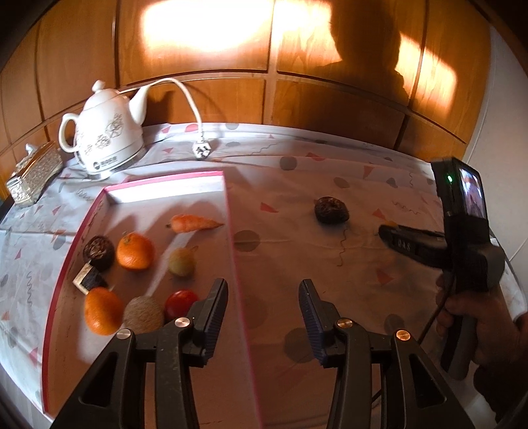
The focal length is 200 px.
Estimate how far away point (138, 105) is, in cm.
28.8
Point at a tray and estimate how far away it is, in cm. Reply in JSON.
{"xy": [142, 206], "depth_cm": 24.4}
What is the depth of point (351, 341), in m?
0.063
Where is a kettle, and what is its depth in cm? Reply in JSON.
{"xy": [109, 131], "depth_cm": 25.9}
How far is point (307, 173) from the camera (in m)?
0.337
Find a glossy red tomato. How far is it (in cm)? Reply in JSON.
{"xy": [178, 304], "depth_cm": 13.7}
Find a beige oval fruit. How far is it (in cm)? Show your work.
Location: (182, 262)
Endpoints: (181, 247), (181, 277)
Span in pixels = 277 - 247 = 30 px
True span: about 2.7 cm
Distance = focal length * true span / span in pixels = 200 * 2.7 / 30 = 18.0 cm
